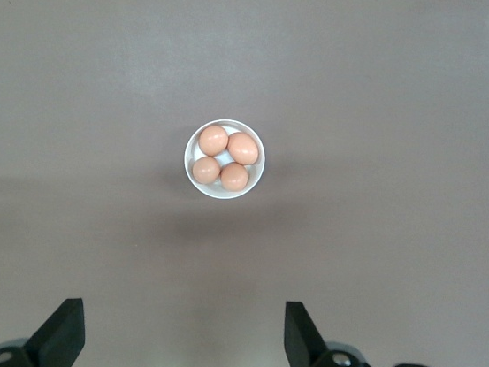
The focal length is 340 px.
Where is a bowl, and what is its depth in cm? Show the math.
Pixel: (214, 190)
Edge pixels: (184, 159), (264, 159)
Size in the image = 264 − 184 = 80 px
Actual size ≈ 12.2 cm
Depth = focal length × actual size / size in the image = 340 × 12.2 / 80 = 51.9 cm
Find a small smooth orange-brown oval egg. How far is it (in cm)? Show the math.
Pixel: (212, 141)
Edge pixels: (202, 151), (224, 129)
Size in the image = √((224 − 202)² + (151 − 129)²) = 31 px
Actual size ≈ 4.6 cm
Depth = focal length × actual size / size in the image = 340 × 4.6 / 31 = 50.5 cm
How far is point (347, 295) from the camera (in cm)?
61.2
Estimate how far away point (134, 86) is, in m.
0.529
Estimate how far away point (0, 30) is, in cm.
50.9
